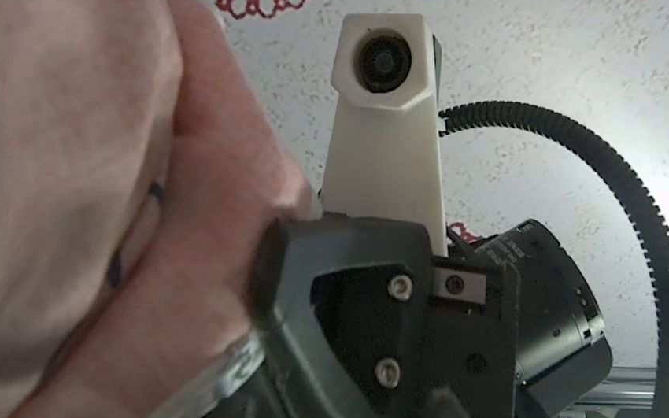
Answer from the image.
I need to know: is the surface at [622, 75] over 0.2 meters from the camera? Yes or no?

Yes.

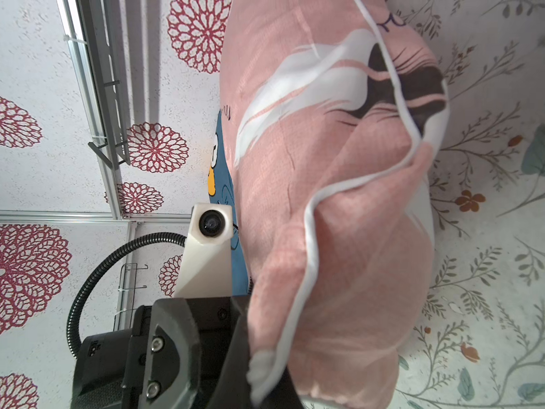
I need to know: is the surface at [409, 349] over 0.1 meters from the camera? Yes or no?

Yes.

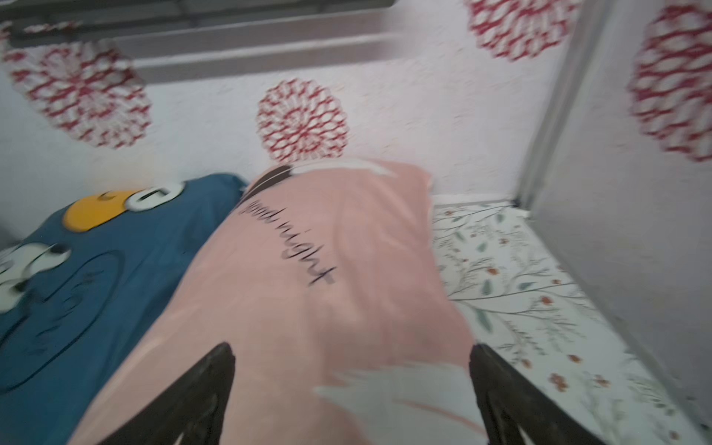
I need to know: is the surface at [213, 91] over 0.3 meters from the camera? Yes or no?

Yes.

